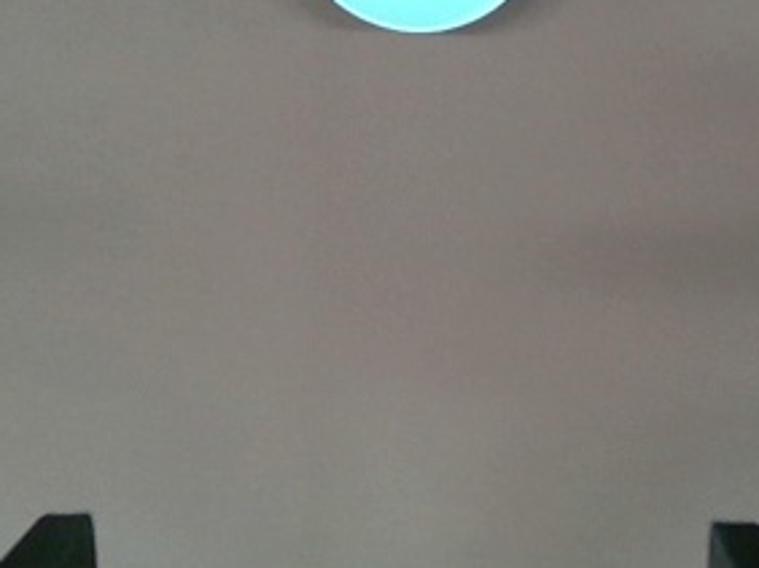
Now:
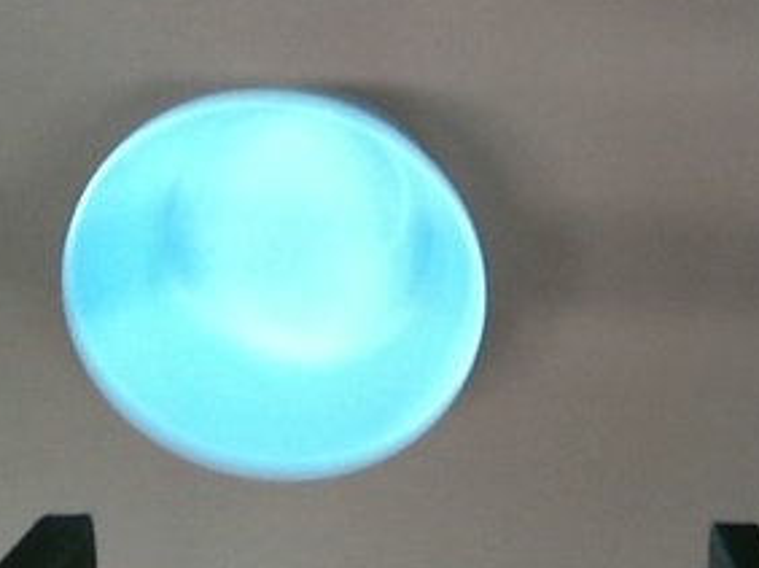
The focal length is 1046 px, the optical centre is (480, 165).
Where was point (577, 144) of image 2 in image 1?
out of view
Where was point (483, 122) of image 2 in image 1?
out of view
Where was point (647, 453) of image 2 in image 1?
[647, 62]
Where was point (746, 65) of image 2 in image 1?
out of view
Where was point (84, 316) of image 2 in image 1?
out of view
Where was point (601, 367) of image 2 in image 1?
out of view
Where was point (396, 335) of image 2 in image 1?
out of view
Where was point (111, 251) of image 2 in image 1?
out of view
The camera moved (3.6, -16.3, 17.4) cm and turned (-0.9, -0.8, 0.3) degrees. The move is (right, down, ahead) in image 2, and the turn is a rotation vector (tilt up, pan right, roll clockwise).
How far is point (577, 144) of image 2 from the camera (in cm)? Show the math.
Match in image 1: out of view, so can't triangulate
Estimated depth ~ 32.5 cm
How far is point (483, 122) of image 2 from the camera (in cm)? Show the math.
Match in image 1: out of view, so can't triangulate
Estimated depth ~ 32.3 cm
